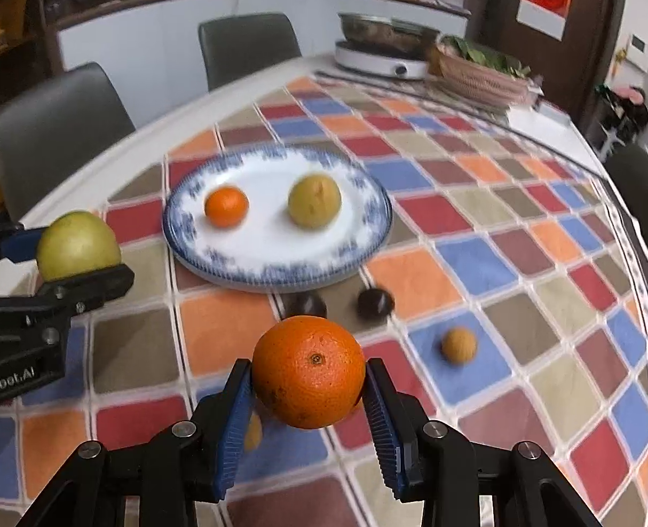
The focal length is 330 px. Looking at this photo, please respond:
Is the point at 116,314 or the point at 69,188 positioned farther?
the point at 69,188

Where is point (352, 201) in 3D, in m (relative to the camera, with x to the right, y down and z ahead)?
(0.029, -0.063, 0.329)

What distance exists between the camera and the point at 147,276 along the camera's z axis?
0.822 feet

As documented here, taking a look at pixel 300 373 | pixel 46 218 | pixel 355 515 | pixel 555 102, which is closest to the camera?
pixel 300 373

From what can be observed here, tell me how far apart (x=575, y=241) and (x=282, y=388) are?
1.410ft

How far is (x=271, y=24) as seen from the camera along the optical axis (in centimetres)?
82.8

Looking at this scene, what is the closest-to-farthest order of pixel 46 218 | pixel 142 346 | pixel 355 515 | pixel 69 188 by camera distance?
1. pixel 355 515
2. pixel 142 346
3. pixel 46 218
4. pixel 69 188

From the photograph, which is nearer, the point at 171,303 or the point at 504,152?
the point at 171,303

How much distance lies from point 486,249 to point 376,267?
0.125 meters

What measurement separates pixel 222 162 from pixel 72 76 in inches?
25.49

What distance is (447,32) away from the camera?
1404mm

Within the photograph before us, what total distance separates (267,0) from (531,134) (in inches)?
51.57

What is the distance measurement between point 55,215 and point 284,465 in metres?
0.379

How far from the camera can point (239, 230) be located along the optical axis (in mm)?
291

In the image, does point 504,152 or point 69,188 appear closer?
point 69,188

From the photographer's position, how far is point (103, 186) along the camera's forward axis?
33.7cm

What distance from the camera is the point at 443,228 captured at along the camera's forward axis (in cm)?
32.1

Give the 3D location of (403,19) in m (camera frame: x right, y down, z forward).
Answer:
(0.462, -1.380, 1.448)

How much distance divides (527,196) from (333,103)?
1.177 ft

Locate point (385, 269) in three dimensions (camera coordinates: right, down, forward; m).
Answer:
(0.052, 0.005, 0.275)

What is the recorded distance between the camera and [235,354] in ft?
0.695

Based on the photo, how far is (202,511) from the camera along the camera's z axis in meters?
0.139

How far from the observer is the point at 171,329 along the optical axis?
8.63 inches
